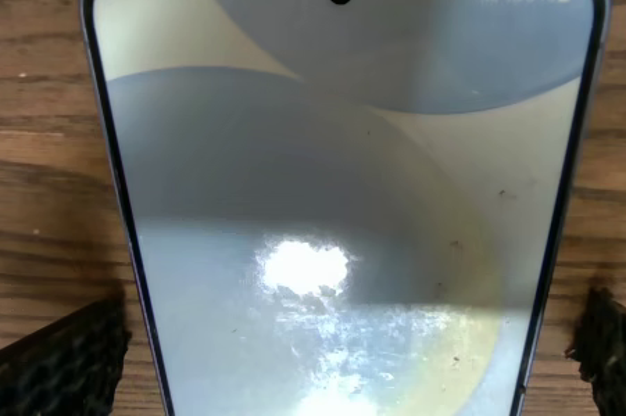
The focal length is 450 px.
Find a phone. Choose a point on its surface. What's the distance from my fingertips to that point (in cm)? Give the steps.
Where the fingertips would meet: at (335, 327), depth: about 9.5 cm
Phone: at (343, 89), depth: about 6.9 cm
Ahead = object depth - fingertip depth = 6.9 - 9.5 = -2.6 cm
Right of the fingertips: about 0.1 cm
Down from the fingertips: about -4.6 cm
Distance = sqrt(ahead^2 + right^2 + down^2) = sqrt((-2.6)^2 + 0.1^2 + (-4.6)^2) = 5.3 cm
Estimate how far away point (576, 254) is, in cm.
8.9
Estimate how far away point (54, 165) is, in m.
0.082
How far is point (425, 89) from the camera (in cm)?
6.8
